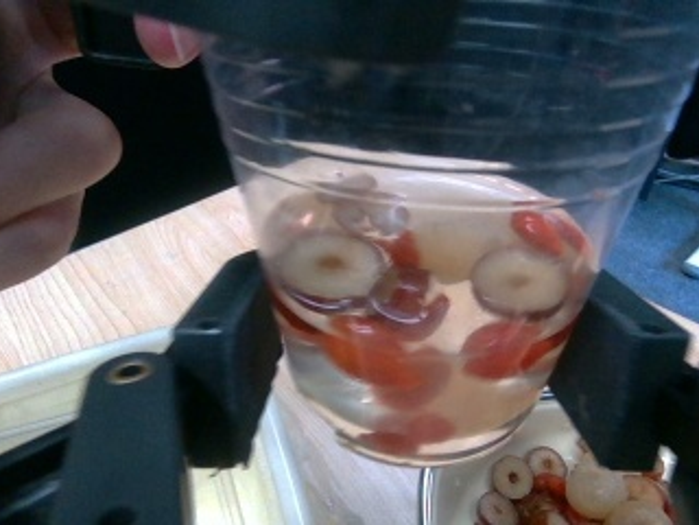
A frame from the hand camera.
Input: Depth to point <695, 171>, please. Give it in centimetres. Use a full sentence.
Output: Measured from the camera, point <695, 171> is 172.2 cm away.
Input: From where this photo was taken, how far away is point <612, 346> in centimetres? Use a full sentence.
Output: Looking through the camera, point <612, 346> is about 7.2 cm away.
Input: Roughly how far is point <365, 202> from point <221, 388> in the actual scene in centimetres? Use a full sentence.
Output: A straight line from point <365, 202> to point <221, 388> would be 3.5 cm long.
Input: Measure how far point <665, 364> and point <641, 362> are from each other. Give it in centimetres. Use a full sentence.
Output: Point <665, 364> and point <641, 362> are 0.4 cm apart.
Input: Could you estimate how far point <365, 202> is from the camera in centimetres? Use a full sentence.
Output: Point <365, 202> lies at roughly 6.2 cm from the camera.
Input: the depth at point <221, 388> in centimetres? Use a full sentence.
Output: Point <221, 388> sits 7.1 cm from the camera.
